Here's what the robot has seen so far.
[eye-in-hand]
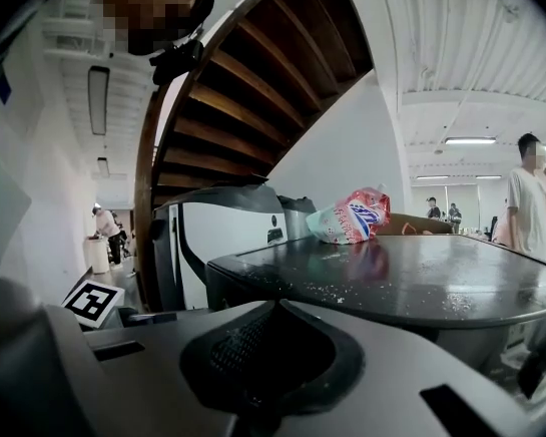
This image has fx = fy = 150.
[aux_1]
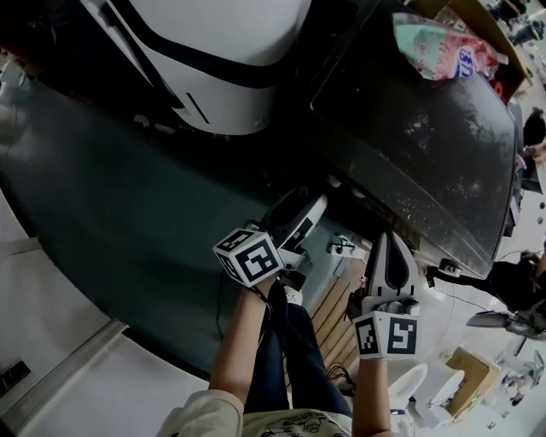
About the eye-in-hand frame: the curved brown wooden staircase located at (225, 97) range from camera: 1.04 m
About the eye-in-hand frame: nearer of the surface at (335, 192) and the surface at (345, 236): the surface at (345, 236)
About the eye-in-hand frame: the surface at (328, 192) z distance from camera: 1.61 m
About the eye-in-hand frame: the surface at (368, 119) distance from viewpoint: 1.30 m
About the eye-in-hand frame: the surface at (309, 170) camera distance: 1.71 m
